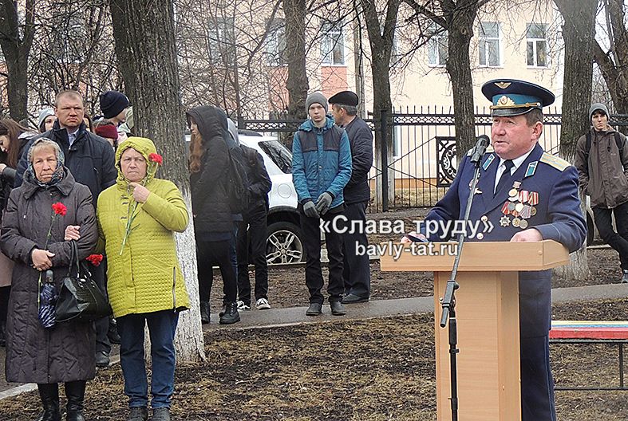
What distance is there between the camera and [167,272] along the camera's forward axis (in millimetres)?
6008

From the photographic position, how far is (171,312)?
605 centimetres

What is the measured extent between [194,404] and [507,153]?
3.12 metres

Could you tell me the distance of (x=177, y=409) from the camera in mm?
6359

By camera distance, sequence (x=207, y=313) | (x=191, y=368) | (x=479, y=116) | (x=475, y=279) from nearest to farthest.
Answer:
(x=475, y=279), (x=191, y=368), (x=207, y=313), (x=479, y=116)

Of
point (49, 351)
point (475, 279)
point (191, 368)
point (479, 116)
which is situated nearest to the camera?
point (475, 279)

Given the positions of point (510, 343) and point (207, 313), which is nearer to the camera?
point (510, 343)

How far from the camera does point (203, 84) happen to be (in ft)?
82.9

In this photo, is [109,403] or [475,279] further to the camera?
[109,403]

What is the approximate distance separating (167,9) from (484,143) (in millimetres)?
4123

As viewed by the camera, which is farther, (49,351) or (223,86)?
(223,86)

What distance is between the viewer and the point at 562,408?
6359 millimetres

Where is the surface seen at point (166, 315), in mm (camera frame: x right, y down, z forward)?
(-915, 651, 6031)

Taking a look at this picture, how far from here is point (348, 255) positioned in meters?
10.2

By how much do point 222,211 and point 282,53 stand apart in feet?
43.9

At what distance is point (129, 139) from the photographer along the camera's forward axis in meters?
6.04

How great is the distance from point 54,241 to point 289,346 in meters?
2.72

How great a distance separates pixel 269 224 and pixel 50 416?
707 cm

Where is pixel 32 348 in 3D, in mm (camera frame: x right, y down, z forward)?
(-1714, 838, 5918)

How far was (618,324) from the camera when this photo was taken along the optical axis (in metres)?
6.59

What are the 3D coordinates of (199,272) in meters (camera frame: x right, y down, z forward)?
(-1.07, 0.58, 9.15)

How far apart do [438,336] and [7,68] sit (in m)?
14.4

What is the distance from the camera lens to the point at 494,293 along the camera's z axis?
3799 millimetres
